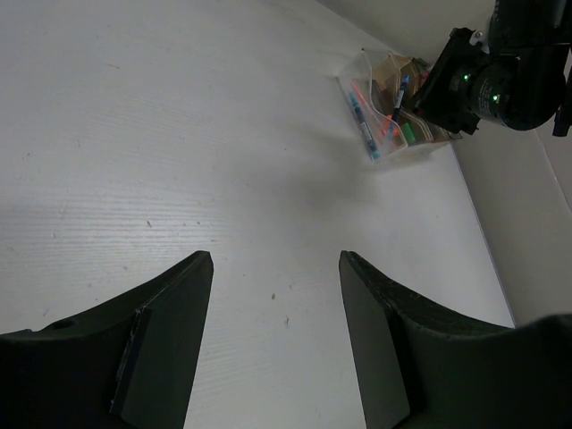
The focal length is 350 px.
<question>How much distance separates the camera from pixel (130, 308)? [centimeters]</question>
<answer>Close to 8.4cm.</answer>
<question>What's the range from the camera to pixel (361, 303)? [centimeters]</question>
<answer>Roughly 10.4cm.</answer>
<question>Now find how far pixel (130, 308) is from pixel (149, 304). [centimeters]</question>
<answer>They're about 0.5cm apart.</answer>
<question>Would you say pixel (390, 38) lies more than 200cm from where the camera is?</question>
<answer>No</answer>
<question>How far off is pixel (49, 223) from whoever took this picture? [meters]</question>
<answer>Maybe 0.232m.</answer>
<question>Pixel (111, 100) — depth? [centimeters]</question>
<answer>Around 29.0cm.</answer>
